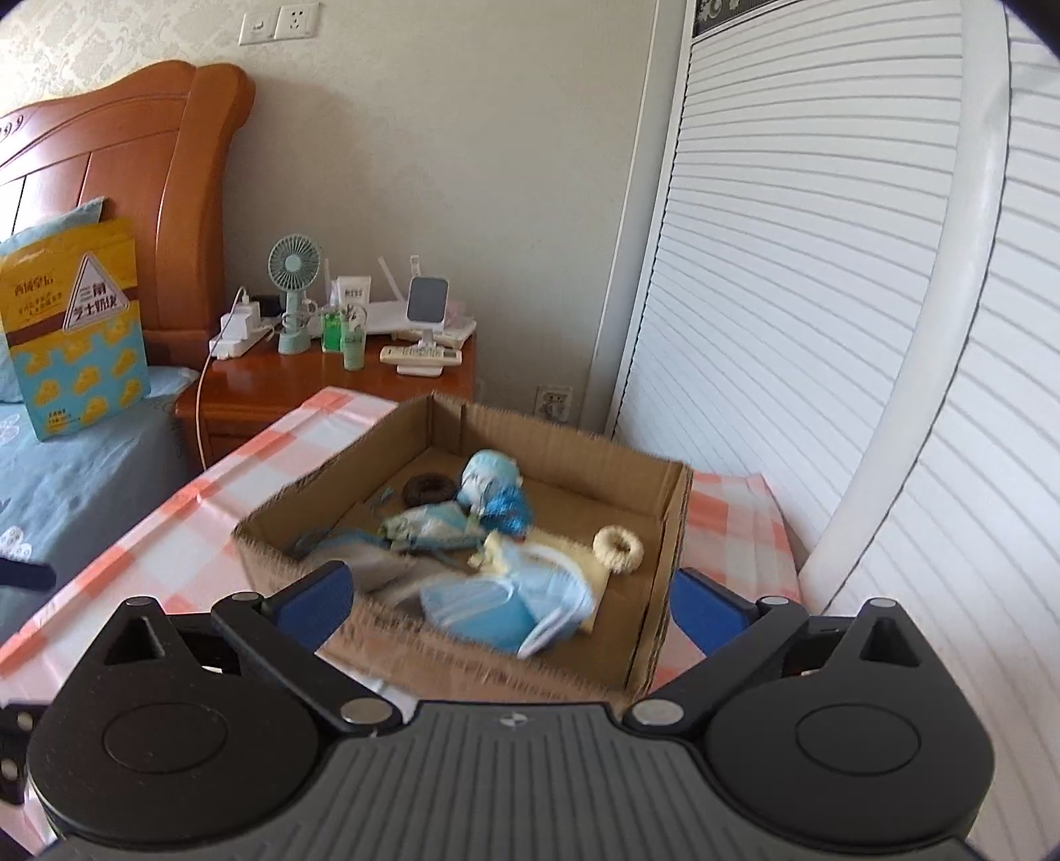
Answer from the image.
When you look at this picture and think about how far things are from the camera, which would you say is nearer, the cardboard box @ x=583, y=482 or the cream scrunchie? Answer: The cream scrunchie, it seems.
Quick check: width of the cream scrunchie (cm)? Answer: Roughly 4.1 centimetres.
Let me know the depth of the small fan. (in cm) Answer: Roughly 74.9 centimetres.
